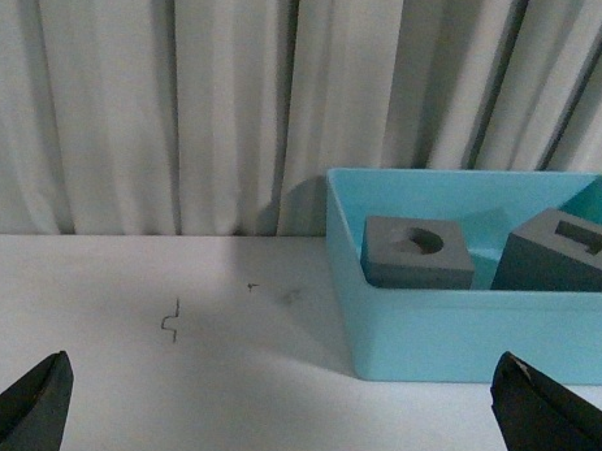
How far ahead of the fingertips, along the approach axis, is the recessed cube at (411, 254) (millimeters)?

325

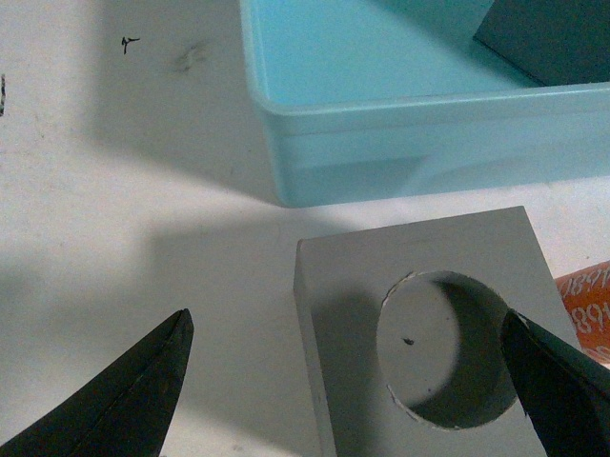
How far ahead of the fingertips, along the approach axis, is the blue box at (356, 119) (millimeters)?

60

